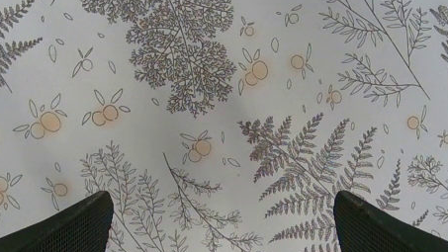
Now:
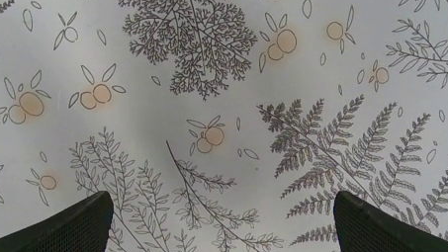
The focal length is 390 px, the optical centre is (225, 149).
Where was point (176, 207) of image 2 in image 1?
[170, 209]
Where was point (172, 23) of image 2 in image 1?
[169, 56]
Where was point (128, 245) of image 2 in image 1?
[128, 246]
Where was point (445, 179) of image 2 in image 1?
[393, 181]
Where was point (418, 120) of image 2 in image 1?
[368, 132]
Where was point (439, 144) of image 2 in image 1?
[386, 152]
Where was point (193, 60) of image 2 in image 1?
[185, 85]
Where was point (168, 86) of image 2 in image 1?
[165, 106]
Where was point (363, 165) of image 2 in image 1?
[326, 171]
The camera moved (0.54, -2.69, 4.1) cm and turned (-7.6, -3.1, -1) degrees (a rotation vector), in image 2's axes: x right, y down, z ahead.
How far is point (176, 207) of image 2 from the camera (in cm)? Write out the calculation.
Match in image 1: (170, 209)
Lens distortion: small
Corrected for the turn = (170, 209) rotated by (7.6, 3.1, 1) degrees = (191, 156)
Disparity in y = 156 - 207 = -51 px
Pixels from centre = 156 - 149 = 7 px
Depth = (focal length * move down - pixels from centre * move ahead) / disparity = (390 * (-2.69) - 7 * 4.1) / (-51) = (-1049.1 - 28.7) / (-51) = -1077.8 / (-51) = 21.1 cm
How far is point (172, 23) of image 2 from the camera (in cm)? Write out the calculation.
Match in image 1: (169, 56)
Lens distortion: small
Corrected for the turn = (169, 56) rotated by (7.6, 3.1, 1) degrees = (191, -1)
Disparity in y = -1 - 23 = -24 px
Pixels from centre = -1 - 149 = -150 px
Depth = (focal length * move down - pixels from centre * move ahead) / disparity = (390 * (-2.69) - (-150) * 4.1) / (-24) = (-1049.1 - (-615)) / (-24) = -434.1 / (-24) = 18.1 cm
